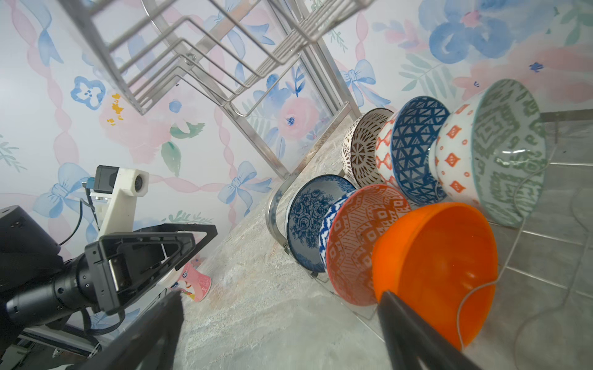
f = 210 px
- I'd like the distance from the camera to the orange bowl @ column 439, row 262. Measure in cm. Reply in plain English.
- The z-distance from the camera to the orange bowl @ column 439, row 262 is 18.1 cm.
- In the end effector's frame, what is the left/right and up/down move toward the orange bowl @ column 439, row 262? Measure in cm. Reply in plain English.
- Aligning the claw with the orange bowl @ column 439, row 262 in the gripper frame takes 14.1 cm to the right and 5.0 cm down.
